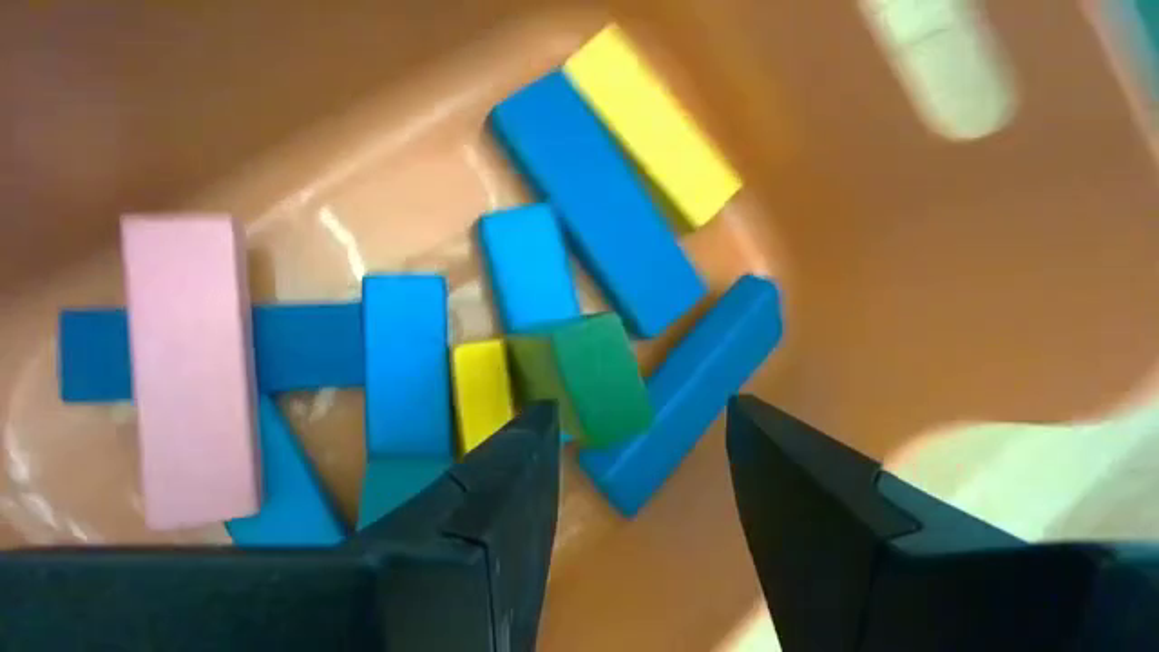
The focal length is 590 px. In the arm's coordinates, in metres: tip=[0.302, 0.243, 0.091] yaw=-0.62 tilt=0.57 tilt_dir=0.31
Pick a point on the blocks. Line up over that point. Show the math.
Blocks: pixel (542, 345)
Spot straight below the gripper: (593, 427)
Offset right in the picture ≈ -0.009 m
Offset up in the picture ≈ 0.018 m
Picture right, in the arm's axes = (cos(yaw), sin(yaw)) = (cos(-0.62), sin(-0.62)) = (0.814, -0.581)
Picture up, in the arm's axes = (-sin(yaw), cos(yaw)) = (0.581, 0.814)
Move = offset right × picture right + offset up × picture up = -0.009 × (0.814, -0.581) + 0.018 × (0.581, 0.814) = (0.003, 0.020) m
Goal = tip + move = (0.302, 0.243) + (0.003, 0.020) = (0.305, 0.263) m
Distance to move = √(0.003² + 0.020²) = 0.02022 m
Lined up to begin with (within 0.02 m)? 0.02022 ≥ 0.02, so no
